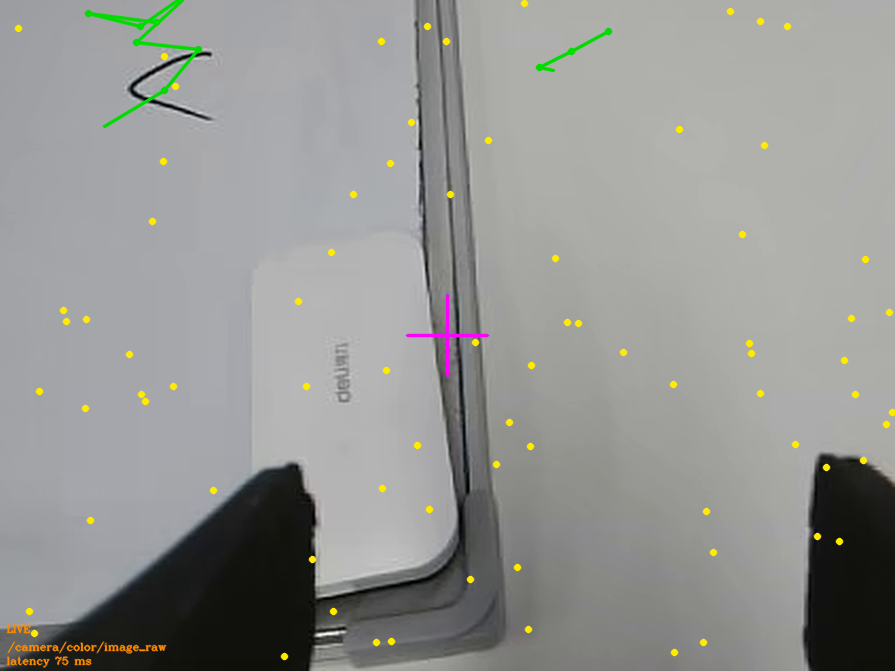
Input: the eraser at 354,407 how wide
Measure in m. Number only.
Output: 0.062
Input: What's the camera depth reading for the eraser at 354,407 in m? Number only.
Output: 0.347
